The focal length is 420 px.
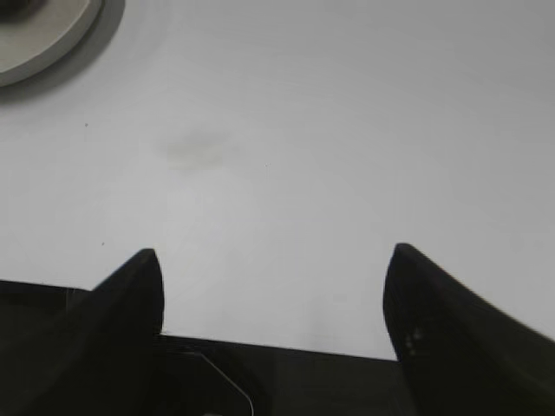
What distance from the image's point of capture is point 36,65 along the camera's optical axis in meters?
0.34

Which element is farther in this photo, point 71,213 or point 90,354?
point 71,213

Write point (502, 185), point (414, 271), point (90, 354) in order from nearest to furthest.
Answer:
1. point (90, 354)
2. point (414, 271)
3. point (502, 185)

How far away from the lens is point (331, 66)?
13.84 inches

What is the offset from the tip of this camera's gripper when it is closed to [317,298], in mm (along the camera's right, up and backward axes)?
(28, -49, -178)

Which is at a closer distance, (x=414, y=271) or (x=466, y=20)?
(x=414, y=271)

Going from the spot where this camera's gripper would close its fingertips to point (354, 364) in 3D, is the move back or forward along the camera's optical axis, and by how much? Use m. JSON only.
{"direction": "forward", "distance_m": 0.167}

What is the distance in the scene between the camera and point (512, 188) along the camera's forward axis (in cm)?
31.0

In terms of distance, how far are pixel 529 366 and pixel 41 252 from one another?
34.2 centimetres

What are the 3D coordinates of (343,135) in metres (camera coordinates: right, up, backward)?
(0.050, 0.044, -0.333)

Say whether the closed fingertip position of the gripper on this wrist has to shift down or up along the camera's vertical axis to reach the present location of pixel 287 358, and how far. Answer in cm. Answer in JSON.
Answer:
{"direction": "down", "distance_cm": 8.9}

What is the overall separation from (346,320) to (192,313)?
0.355 feet

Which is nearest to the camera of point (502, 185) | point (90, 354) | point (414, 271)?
point (90, 354)

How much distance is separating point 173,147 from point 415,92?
0.20m

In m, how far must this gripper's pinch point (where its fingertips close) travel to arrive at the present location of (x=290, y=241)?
0.19

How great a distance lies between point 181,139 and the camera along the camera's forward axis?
344 mm

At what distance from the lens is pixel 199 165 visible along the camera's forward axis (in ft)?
1.10

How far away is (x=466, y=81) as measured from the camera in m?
0.34

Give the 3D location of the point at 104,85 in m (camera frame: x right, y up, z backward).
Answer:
(-0.150, 0.092, -0.367)

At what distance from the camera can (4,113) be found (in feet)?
1.20

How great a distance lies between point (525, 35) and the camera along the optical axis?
1.148 ft

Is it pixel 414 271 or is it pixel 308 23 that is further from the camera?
pixel 308 23

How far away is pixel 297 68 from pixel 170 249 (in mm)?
178

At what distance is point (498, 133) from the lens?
1.060 ft

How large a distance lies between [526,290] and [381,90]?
178mm

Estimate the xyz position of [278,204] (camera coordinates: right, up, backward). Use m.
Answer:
(0.000, -0.010, -0.322)
